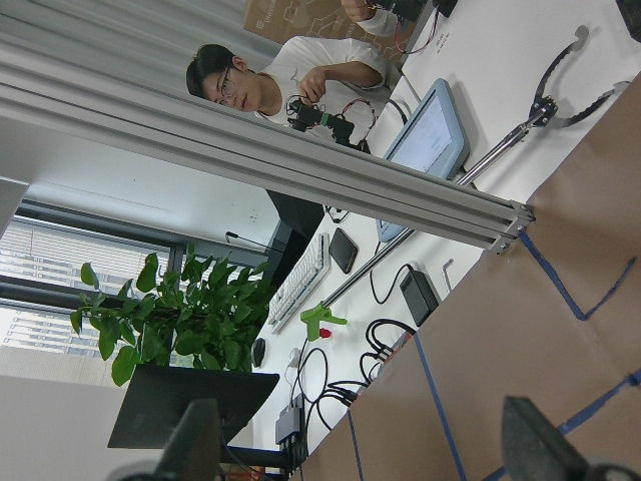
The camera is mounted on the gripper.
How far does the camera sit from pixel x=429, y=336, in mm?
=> Seen from the camera, pixel x=429, y=336 lies at a depth of 694 mm.
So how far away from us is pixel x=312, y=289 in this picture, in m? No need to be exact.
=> Pixel x=312, y=289 lies at roughly 1.36 m from the camera.
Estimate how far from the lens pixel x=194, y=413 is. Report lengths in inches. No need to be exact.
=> The z-distance from the camera to pixel x=194, y=413 is 5 in.
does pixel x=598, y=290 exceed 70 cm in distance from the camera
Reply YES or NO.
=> NO.
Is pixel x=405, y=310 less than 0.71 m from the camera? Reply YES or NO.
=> NO.
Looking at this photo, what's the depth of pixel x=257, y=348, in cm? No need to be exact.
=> Along the camera's viewing axis, pixel x=257, y=348 is 168 cm out.
